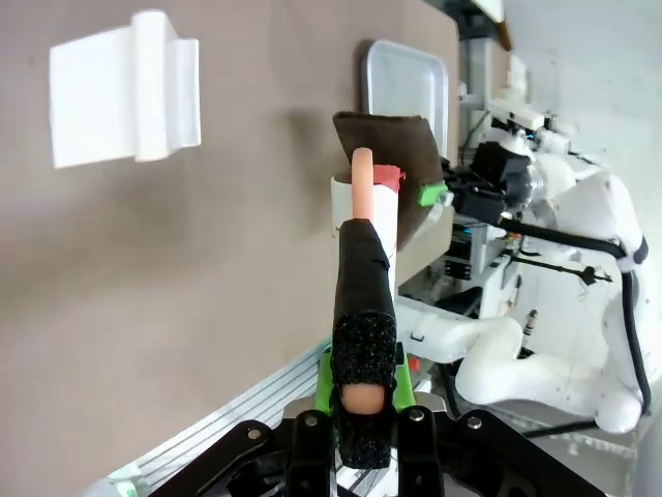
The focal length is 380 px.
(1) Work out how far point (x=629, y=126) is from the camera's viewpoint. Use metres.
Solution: 2.319 metres
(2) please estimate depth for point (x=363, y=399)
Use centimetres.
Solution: 10.7 centimetres
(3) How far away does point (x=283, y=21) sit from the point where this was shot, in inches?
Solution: 15.6 inches
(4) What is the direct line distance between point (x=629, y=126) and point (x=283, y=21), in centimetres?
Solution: 330.0 centimetres
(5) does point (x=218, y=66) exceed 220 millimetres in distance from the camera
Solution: Yes
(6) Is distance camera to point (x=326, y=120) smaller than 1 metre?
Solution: Yes
